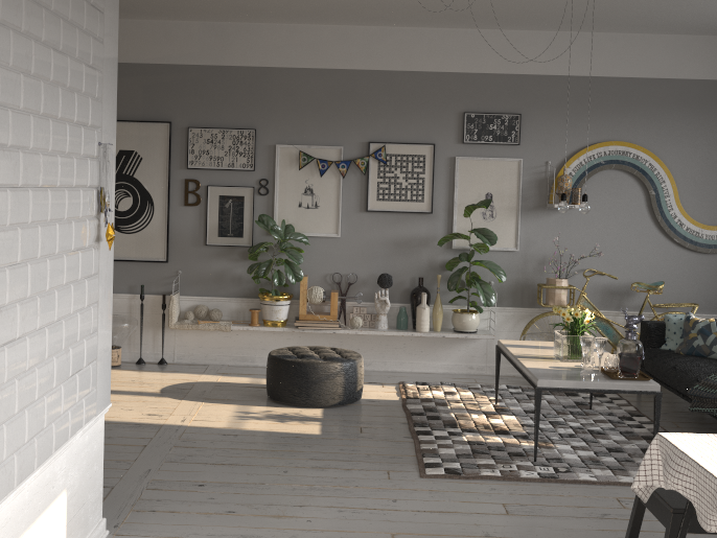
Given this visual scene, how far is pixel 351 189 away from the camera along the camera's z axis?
26.4 feet

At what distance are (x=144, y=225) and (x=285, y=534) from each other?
4.38 meters

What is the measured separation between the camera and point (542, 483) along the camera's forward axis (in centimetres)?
519

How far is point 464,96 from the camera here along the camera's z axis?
800cm

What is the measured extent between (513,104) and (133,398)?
158 inches

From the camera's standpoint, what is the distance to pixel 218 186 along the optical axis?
26.3ft

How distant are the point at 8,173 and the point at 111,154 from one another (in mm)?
1218

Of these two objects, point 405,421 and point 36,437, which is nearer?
point 36,437

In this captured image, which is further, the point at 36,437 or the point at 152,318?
the point at 152,318

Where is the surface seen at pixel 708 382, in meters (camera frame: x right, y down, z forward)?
(2.30, 0.75, 6.22)

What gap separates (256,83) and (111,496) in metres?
4.33

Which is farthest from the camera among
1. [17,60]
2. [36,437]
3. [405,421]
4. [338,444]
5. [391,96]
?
[391,96]

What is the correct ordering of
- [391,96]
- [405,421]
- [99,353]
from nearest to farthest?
[99,353], [405,421], [391,96]

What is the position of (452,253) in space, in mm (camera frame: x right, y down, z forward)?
(814, -139, 8114)

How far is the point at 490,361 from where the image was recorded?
26.9 ft

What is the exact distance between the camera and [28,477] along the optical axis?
10.0ft

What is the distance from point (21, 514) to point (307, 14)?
5.30 m

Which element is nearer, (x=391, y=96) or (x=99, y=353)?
(x=99, y=353)

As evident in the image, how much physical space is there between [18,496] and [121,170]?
531 cm

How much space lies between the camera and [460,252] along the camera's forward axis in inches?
319

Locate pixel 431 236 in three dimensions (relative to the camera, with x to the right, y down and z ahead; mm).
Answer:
(632, -285, 8103)

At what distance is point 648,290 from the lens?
7.98 metres

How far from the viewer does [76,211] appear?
3.46 metres
